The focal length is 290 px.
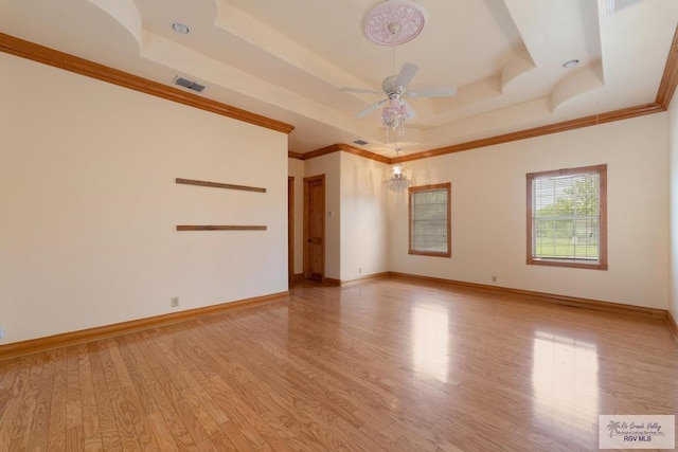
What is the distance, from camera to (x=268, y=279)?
15.3 ft

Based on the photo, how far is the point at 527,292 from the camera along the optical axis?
197 inches

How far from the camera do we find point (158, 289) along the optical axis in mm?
3492

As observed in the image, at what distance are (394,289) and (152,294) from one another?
3.99 metres

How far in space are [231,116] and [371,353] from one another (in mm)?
3668

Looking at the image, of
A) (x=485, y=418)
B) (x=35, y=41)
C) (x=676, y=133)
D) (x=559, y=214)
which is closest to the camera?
(x=485, y=418)

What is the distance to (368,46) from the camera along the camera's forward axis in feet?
11.1

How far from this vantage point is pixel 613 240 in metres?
4.21

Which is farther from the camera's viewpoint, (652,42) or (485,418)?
(652,42)

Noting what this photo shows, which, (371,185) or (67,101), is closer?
(67,101)

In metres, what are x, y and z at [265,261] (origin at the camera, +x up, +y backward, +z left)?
(-0.58, -4.63, 1.19)

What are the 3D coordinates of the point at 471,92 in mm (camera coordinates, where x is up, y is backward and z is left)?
(2085, -4457, -2077)

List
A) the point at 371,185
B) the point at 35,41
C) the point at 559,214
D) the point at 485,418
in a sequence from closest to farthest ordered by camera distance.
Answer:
the point at 485,418 < the point at 35,41 < the point at 559,214 < the point at 371,185

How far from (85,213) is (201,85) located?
6.32 feet

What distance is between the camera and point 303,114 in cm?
434

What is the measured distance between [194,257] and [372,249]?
392 cm

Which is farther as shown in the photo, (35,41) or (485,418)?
(35,41)

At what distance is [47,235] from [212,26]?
8.63ft

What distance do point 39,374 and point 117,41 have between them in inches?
118

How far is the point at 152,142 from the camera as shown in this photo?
346 cm

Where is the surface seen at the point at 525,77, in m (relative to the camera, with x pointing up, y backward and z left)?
(1.95, -3.75, -2.46)

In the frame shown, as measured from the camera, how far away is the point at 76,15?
92.4 inches

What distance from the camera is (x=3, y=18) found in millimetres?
2379
